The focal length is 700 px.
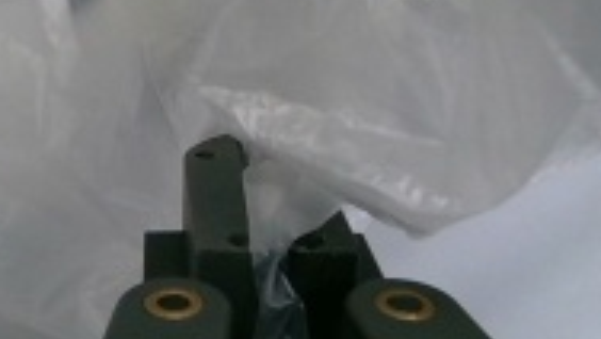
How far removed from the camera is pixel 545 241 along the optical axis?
0.163 m

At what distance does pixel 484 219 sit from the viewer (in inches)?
6.39

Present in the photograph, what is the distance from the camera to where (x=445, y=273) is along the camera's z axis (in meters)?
0.148

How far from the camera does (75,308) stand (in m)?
0.115

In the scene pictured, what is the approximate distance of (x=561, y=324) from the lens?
0.150 m

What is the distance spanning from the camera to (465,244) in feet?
0.513
